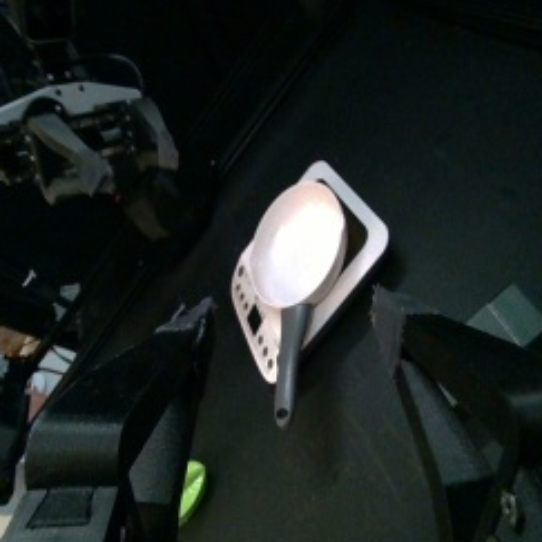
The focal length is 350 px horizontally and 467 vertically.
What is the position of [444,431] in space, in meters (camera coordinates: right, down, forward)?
(0.055, 0.038, 0.108)

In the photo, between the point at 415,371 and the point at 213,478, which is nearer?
the point at 415,371

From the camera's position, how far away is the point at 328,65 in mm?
602

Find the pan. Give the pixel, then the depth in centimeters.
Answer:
[311,248], 38.3 centimeters

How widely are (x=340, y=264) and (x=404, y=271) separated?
0.072m

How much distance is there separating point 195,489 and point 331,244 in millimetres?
256

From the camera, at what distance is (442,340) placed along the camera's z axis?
9.7cm

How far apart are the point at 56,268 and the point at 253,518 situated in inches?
24.17

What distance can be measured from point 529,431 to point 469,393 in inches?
0.60

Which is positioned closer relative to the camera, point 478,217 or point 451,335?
point 451,335

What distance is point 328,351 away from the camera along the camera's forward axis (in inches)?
15.28

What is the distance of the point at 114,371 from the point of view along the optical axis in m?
0.091

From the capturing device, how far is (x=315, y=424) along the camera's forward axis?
0.364 meters

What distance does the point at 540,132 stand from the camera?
0.341 m

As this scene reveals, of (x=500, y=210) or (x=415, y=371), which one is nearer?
(x=415, y=371)

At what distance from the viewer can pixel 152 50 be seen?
0.667m

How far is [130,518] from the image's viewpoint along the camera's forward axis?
7.7 centimetres

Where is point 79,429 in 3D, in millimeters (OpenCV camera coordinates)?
(-39, 24, 72)
